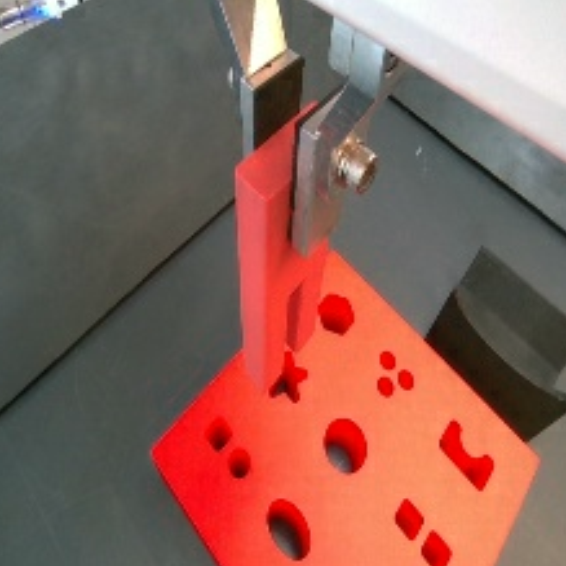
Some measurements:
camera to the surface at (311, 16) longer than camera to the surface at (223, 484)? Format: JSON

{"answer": true}

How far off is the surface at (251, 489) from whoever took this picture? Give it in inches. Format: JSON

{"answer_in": 12.1}

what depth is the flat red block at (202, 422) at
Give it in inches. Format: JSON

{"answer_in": 12.9}

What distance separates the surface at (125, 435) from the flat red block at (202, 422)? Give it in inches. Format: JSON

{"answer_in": 3.6}

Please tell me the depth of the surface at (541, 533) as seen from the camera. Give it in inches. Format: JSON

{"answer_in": 14.2}

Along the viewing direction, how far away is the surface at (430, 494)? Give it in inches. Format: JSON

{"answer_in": 12.6}

